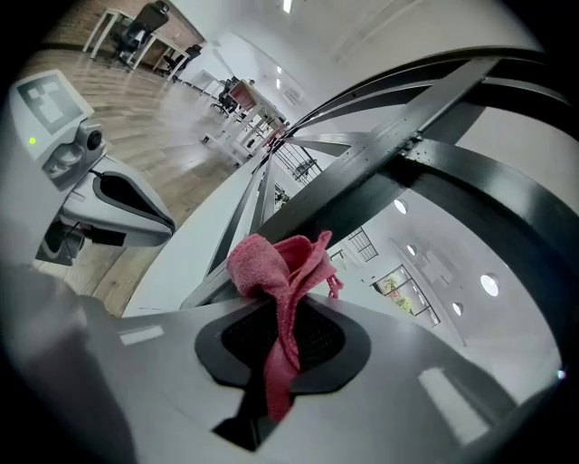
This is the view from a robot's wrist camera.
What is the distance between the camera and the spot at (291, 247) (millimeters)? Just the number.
103
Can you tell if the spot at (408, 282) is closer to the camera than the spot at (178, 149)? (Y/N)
N
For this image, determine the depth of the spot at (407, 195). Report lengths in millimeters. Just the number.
3405
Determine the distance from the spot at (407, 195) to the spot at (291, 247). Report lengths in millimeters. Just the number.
5104
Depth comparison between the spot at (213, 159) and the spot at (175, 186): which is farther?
spot at (213, 159)
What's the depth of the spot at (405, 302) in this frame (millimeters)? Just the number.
4212
